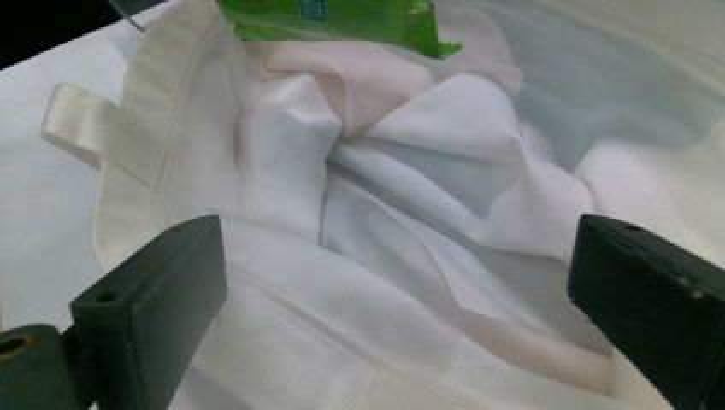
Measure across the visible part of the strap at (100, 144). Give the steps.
Physical size ≈ 2.9 cm
Edges: (90, 165), (118, 108)
Size in pixels = √((118 - 90)² + (165 - 108)²) = 64 px
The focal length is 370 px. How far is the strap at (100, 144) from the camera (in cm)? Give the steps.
Depth = focal length · physical size / size in pixels = 370 · 2.9 / 64 = 16.8 cm
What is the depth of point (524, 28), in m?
0.19
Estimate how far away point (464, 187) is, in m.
0.19
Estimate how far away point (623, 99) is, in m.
0.17
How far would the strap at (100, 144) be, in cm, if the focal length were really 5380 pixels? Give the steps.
Depth = focal length · physical size / size in pixels = 5380 · 2.9 / 64 = 243.8 cm
